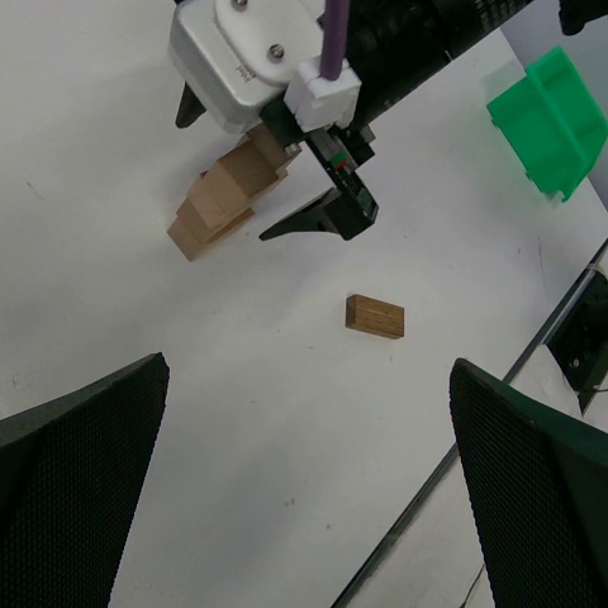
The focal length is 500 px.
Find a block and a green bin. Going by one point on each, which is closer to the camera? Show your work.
Block: at (375, 317), depth ≈ 46.3 cm
Green bin: at (547, 114), depth ≈ 63.8 cm
Compare the depths: 46.3 < 63.8
Answer: block
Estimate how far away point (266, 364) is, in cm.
40.6
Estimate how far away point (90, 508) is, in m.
0.104
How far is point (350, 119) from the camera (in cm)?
21.8
